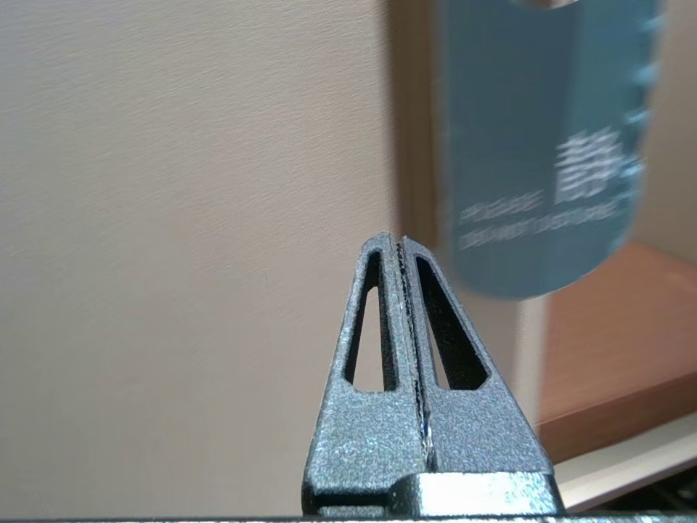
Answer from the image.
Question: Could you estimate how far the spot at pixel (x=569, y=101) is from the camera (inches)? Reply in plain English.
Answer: The spot at pixel (x=569, y=101) lies at roughly 6.9 inches from the camera.

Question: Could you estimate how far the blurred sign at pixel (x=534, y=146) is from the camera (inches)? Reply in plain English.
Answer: The blurred sign at pixel (x=534, y=146) lies at roughly 7.2 inches from the camera.

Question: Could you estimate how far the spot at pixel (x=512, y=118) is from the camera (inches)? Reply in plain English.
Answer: The spot at pixel (x=512, y=118) lies at roughly 6.9 inches from the camera.

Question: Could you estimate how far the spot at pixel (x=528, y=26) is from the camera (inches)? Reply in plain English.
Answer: The spot at pixel (x=528, y=26) lies at roughly 6.4 inches from the camera.

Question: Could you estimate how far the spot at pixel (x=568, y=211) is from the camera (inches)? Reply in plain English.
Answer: The spot at pixel (x=568, y=211) lies at roughly 7.7 inches from the camera.

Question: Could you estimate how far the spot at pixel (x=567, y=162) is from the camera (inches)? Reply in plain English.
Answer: The spot at pixel (x=567, y=162) lies at roughly 7.4 inches from the camera.

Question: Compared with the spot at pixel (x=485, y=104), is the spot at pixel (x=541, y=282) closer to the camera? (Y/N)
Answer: N

